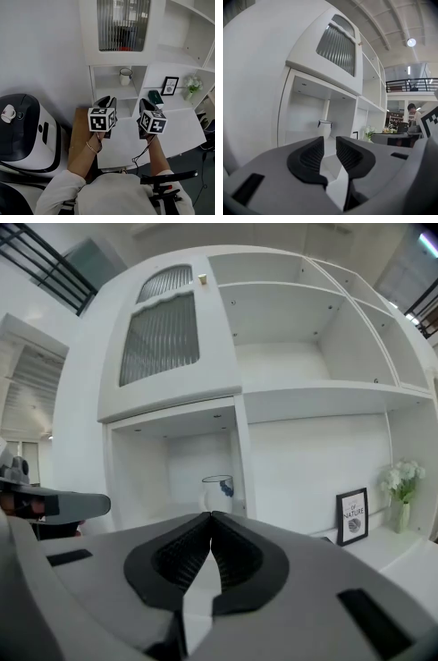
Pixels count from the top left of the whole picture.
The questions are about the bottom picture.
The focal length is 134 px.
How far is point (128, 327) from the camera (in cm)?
24.6
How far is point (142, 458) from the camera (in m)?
0.338
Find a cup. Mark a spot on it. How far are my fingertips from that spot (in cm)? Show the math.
Where the fingertips would meet: pixel (204, 505), depth: about 10.7 cm
Cup: pixel (217, 492), depth: about 29.3 cm
Forward = object depth - fingertip depth = 29.3 - 10.7 = 18.6 cm
Right of the fingertips: about 1.7 cm
Down from the fingertips: about 6.1 cm
Total distance = sqrt(forward^2 + right^2 + down^2) = sqrt(18.6^2 + 1.7^2 + 6.1^2) = 19.6 cm
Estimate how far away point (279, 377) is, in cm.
42.8
